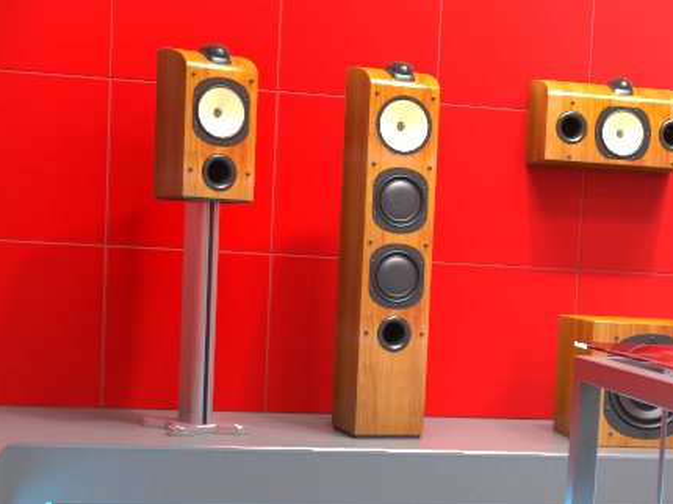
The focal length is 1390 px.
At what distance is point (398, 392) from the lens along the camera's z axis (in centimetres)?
389

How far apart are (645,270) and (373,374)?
3.85 ft

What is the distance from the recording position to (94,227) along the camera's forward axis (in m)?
4.32

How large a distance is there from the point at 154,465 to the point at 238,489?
0.22 meters

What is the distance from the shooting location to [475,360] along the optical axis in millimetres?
4472

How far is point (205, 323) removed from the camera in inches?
153

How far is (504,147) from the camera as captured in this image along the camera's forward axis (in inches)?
176

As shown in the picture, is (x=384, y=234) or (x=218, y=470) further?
(x=384, y=234)

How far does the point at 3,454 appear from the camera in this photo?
3.49 metres

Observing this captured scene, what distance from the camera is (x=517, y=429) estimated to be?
13.8ft

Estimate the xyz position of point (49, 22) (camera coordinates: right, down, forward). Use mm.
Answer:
(-843, -672, 4305)

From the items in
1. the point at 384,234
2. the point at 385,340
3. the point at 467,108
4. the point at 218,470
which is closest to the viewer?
the point at 218,470

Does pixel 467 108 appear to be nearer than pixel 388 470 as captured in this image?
No

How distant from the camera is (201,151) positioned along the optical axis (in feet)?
12.5

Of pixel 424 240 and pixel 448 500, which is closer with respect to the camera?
pixel 448 500

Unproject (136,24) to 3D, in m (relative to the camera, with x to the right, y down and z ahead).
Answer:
(-0.59, -0.68, 4.33)

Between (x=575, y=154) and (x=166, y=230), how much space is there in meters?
1.28

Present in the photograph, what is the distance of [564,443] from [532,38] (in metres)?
1.35

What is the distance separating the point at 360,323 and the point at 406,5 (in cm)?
114

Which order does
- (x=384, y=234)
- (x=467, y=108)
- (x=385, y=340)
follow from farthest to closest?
(x=467, y=108), (x=385, y=340), (x=384, y=234)

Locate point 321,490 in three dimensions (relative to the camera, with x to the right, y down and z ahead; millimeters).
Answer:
(-40, 625, 3616)

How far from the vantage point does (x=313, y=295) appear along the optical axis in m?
4.40

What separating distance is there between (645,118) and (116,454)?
192 cm
